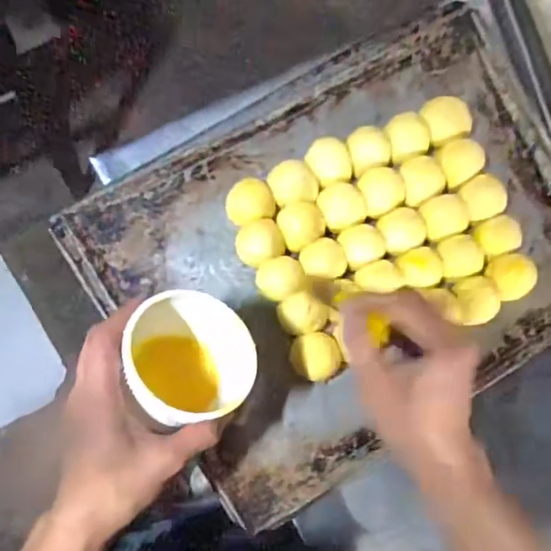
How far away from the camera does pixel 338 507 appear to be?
514mm

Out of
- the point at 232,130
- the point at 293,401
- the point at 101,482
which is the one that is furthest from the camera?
the point at 232,130

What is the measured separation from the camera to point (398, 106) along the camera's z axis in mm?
570

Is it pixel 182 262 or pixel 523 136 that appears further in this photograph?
pixel 523 136

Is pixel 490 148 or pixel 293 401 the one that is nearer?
pixel 293 401

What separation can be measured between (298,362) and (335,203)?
0.154 meters

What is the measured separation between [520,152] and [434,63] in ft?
0.412

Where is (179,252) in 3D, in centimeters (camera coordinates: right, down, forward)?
(-8.8, -1.8, 50.8)

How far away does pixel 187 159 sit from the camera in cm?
53.1

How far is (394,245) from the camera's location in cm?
52.7

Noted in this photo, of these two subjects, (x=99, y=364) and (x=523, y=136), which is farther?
(x=523, y=136)

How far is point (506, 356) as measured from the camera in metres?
0.533

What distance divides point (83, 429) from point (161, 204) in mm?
244

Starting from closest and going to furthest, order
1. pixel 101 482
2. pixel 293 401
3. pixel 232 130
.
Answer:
pixel 101 482 < pixel 293 401 < pixel 232 130

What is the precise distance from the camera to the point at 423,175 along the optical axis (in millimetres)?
546

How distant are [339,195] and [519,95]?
224mm

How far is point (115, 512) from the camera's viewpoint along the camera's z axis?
33.0 centimetres

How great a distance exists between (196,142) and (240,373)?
0.250 m

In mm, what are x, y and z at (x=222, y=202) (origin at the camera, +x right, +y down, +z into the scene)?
(-49, -64, 521)

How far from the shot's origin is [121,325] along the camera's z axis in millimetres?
351

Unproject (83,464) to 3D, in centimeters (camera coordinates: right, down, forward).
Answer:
(-12.4, 12.2, 33.0)

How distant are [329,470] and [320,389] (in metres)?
0.075

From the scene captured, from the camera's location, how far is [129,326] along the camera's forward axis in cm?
35.2
